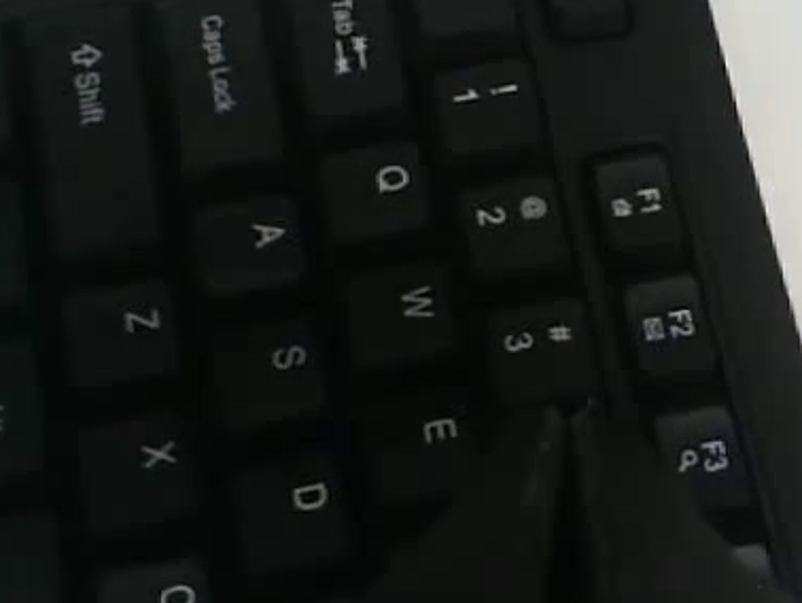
Give the straight-line distance between the keyboard seen at (x=240, y=232) and the tool tip. Answer: 6.5 centimetres.
